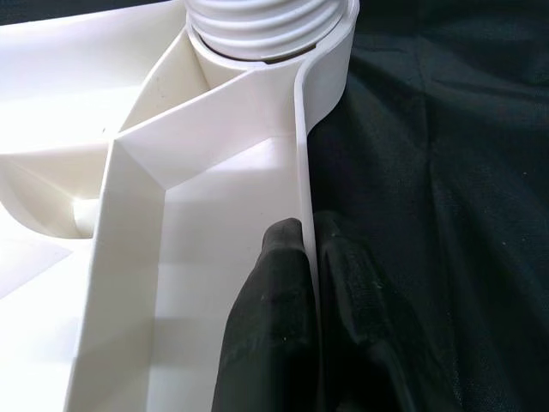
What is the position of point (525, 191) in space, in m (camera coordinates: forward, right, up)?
(0.106, 0.076, 0.005)

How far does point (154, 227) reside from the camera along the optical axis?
0.450 feet

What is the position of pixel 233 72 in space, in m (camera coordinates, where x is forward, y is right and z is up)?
(0.116, -0.015, 0.046)

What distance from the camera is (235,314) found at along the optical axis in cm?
6.2

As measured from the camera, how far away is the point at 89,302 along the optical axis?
94 mm

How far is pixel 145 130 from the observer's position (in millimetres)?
124

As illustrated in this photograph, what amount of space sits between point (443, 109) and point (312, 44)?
54 millimetres

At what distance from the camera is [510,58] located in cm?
12.7

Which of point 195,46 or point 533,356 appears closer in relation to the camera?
point 533,356

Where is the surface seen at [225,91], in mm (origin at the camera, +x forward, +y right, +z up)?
(120, -19, 41)

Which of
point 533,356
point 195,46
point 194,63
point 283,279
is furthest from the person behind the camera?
point 194,63

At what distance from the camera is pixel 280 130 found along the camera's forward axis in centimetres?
14.4

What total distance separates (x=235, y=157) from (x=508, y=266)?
0.346ft

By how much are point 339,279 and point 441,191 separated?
0.214ft

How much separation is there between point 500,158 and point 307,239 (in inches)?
3.05

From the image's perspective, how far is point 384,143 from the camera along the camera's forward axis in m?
0.12

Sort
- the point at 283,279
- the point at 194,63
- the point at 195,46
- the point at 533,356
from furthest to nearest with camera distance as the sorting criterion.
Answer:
the point at 194,63 → the point at 195,46 → the point at 533,356 → the point at 283,279

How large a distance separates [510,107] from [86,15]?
17.0 cm

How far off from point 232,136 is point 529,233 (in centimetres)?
10.6

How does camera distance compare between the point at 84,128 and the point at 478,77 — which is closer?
the point at 478,77

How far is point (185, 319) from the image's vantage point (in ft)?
0.39

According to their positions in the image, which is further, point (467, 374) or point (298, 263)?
point (467, 374)

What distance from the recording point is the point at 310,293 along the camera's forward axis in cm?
6.3
